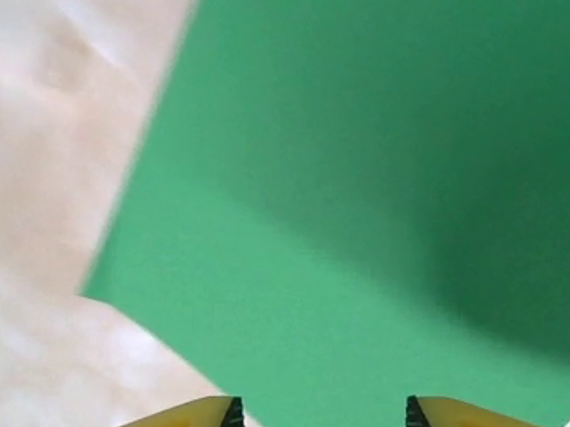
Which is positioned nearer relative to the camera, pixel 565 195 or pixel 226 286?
pixel 565 195

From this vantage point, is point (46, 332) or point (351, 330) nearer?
point (351, 330)

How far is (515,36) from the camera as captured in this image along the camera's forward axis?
9.5 centimetres

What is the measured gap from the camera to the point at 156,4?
0.391 ft

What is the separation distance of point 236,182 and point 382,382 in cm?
4.8

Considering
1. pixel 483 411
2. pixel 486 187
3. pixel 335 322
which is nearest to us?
pixel 483 411

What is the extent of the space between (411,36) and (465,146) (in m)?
0.020

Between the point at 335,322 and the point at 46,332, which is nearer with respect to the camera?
the point at 335,322

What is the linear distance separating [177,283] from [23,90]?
0.175 ft

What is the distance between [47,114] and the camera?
139 mm

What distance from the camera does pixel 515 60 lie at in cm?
9.6

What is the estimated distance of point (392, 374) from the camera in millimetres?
123

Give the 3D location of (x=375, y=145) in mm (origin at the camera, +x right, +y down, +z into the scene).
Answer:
(16, -12, 110)

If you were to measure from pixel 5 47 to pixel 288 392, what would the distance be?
95mm

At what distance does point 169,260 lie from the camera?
137 mm

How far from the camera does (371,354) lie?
0.124m

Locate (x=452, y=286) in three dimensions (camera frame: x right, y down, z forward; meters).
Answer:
(0.030, 0.013, 0.112)

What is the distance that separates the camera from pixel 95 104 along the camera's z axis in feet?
0.436

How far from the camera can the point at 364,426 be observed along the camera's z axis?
12.9cm

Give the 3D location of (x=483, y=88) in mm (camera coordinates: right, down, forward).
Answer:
(31, -20, 99)

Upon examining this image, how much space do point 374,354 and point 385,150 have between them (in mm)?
41

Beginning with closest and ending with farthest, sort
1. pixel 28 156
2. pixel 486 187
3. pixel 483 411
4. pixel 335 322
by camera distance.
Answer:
pixel 483 411 < pixel 486 187 < pixel 335 322 < pixel 28 156
